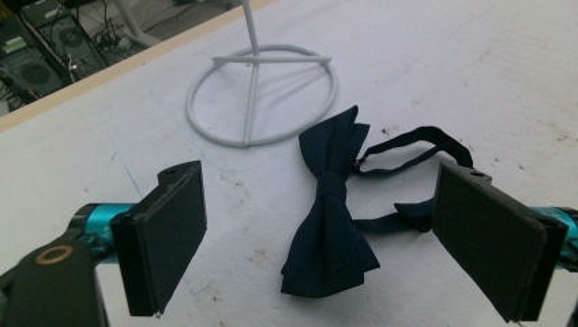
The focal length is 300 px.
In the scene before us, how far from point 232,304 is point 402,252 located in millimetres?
99

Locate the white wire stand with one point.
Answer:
[263,93]

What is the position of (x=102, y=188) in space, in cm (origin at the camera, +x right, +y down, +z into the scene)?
(-14.1, 1.9, 22.3)

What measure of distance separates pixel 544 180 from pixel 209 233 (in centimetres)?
21.3

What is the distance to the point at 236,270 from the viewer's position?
173mm

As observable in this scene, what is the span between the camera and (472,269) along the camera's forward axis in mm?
82

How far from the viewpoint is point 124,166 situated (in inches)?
9.21

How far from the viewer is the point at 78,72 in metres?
1.280

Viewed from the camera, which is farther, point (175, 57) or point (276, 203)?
point (175, 57)

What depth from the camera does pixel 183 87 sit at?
288 mm

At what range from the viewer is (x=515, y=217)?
0.067 meters

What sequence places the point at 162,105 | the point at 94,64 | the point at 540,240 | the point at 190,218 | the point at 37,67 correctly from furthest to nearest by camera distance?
1. the point at 94,64
2. the point at 37,67
3. the point at 162,105
4. the point at 190,218
5. the point at 540,240

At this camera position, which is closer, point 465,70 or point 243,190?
point 243,190

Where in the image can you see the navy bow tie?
(330, 218)

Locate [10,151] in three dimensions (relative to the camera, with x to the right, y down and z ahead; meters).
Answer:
(-0.250, -0.010, 0.264)

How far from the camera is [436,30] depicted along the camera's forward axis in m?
0.292

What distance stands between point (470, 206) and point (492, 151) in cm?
14.7

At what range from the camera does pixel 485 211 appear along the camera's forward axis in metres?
0.076

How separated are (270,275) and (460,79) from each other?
21.8 cm
